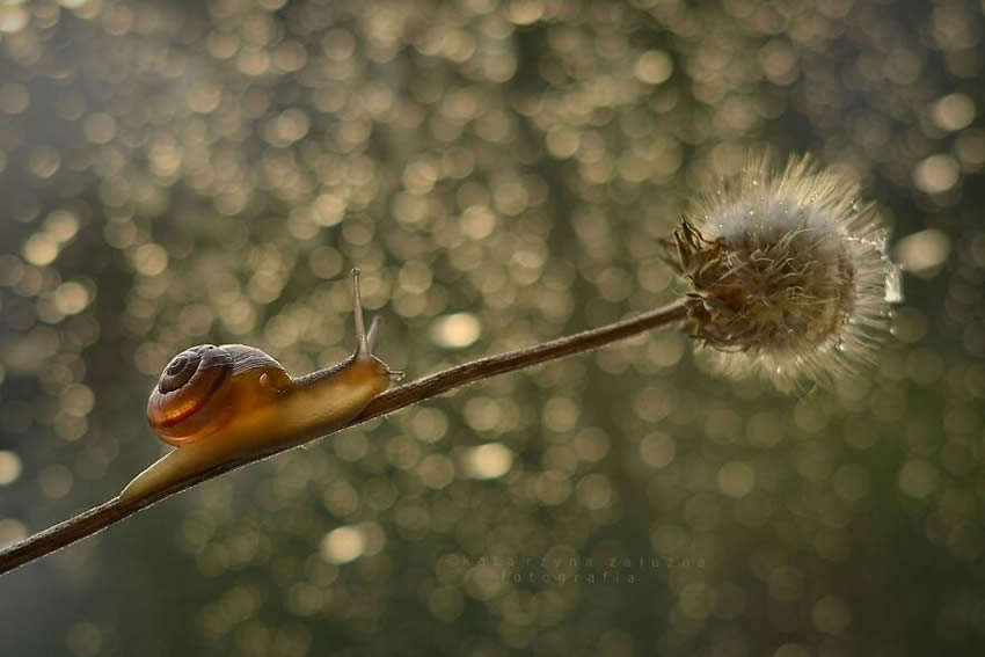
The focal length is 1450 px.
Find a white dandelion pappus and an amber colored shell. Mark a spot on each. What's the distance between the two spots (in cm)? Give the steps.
White dandelion pappus: pixel (786, 275), depth ≈ 15.3 cm
Amber colored shell: pixel (204, 389), depth ≈ 14.9 cm
Difference in the image plane ≈ 6.2 cm
Depth difference = 15.3 - 14.9 = 0.4 cm
Straight-line distance = √(difference in the image plane² + depth difference²) = √(6.2² + 0.4²) = 6.2 cm
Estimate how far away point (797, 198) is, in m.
0.160
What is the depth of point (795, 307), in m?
0.152
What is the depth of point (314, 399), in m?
0.158
